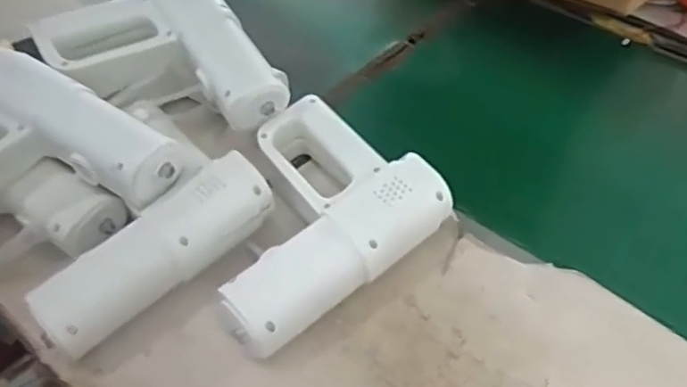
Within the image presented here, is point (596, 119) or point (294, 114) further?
point (596, 119)

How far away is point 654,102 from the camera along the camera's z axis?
84.3 cm

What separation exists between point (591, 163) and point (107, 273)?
624 mm

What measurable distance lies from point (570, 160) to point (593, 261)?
13.8 centimetres

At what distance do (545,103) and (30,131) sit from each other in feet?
2.000

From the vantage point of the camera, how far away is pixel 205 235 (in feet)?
1.801

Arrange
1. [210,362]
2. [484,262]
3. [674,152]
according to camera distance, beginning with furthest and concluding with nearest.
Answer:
[674,152] > [484,262] > [210,362]

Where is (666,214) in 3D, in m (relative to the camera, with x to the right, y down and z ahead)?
(0.421, 0.027, 0.843)

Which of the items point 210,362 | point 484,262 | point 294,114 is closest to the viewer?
point 210,362

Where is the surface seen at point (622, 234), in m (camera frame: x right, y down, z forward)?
(0.366, 0.054, 0.851)

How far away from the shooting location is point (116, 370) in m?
0.519

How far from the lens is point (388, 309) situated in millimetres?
543

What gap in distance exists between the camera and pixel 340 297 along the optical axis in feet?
1.730

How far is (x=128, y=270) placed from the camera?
20.49 inches

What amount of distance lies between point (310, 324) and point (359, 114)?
1.066 ft

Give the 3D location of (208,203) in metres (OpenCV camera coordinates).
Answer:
(-0.115, 0.009, 0.551)

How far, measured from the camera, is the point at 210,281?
561 millimetres

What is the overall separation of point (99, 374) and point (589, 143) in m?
0.652

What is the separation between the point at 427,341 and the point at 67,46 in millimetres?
471

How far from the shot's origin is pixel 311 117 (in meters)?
0.637

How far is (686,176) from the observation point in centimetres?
83.8

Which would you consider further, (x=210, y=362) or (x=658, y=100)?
(x=658, y=100)

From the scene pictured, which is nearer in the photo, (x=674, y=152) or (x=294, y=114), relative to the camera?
(x=294, y=114)
